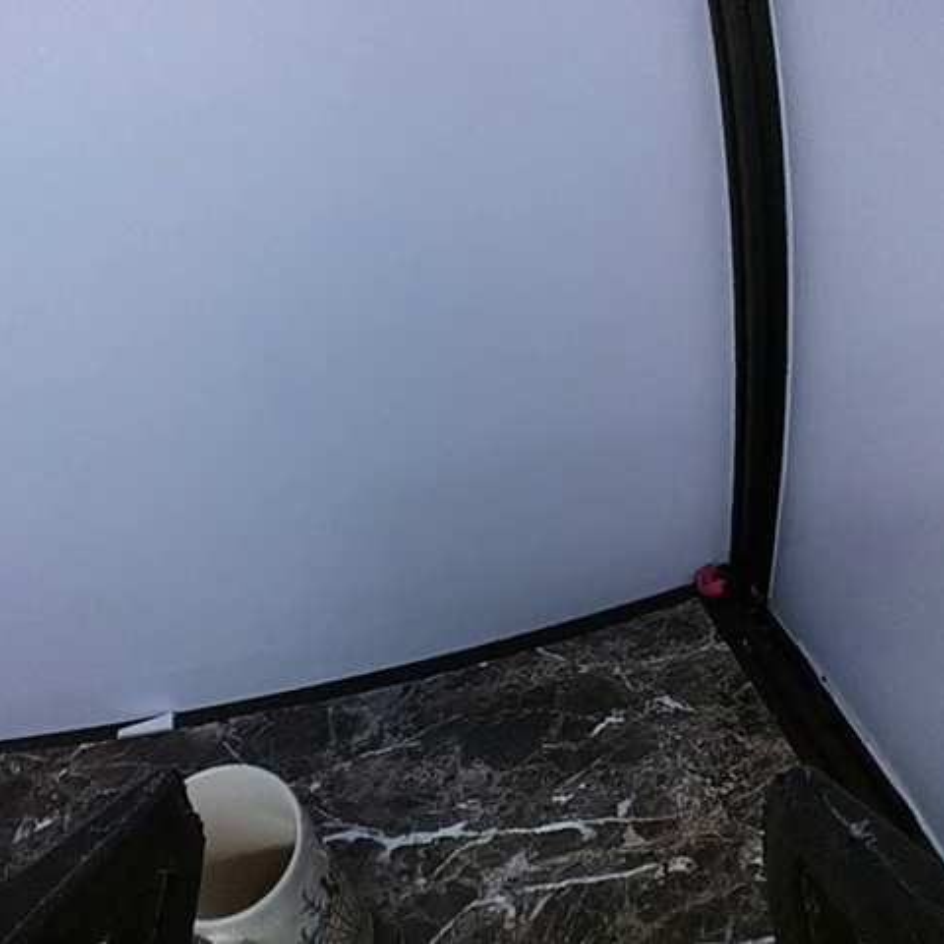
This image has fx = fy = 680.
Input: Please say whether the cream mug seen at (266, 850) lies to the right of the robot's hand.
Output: No.
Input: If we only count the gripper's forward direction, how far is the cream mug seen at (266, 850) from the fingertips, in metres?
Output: 0.135 metres.
